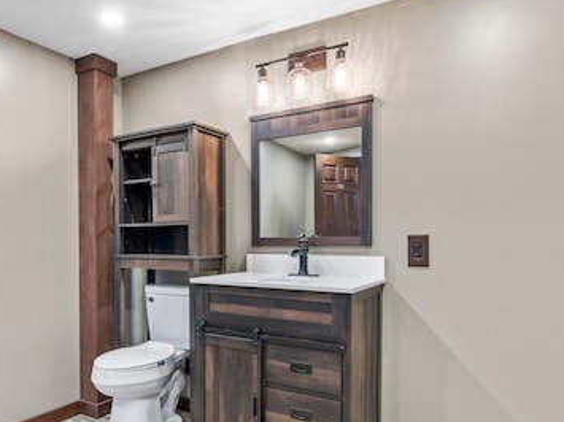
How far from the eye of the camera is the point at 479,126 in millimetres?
2290

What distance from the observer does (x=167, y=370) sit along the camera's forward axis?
246 cm

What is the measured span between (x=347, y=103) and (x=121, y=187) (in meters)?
1.44

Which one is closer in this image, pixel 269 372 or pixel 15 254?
pixel 269 372

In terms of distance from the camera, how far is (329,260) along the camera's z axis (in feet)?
8.25

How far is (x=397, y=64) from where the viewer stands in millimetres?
2463

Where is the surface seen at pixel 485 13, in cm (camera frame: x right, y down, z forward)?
(88, -87, 231)

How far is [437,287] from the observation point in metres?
2.32

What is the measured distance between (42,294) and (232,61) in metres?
1.84

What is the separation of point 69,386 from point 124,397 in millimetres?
675

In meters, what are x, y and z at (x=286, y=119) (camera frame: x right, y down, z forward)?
(0.01, -0.50, 2.65)

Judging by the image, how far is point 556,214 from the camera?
214 centimetres

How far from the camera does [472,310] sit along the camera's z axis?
2248mm

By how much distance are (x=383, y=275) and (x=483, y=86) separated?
0.96m

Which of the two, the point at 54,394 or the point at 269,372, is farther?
the point at 54,394

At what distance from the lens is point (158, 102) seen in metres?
3.11

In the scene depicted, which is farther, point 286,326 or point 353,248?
point 353,248

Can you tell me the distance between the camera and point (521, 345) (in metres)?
2.17

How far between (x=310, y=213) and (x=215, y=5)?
46.0 inches

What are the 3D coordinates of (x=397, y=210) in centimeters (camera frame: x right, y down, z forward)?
(55, 0, 241)

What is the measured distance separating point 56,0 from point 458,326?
2484mm
